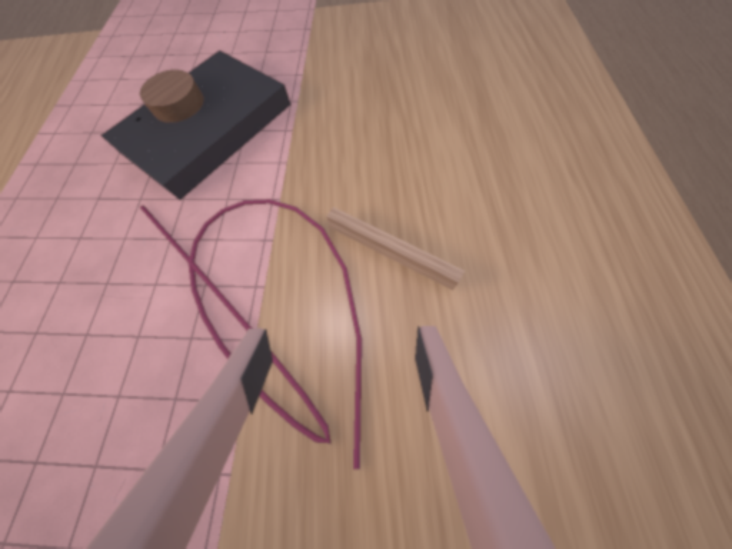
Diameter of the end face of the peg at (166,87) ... 4.4 cm
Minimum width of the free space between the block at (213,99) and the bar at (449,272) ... 11.6 cm
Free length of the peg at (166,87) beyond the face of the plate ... 1.5 cm
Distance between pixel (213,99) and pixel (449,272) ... 24.9 cm
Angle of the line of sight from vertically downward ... 22°
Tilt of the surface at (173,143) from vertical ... 90°
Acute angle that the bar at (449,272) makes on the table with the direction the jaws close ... 32°
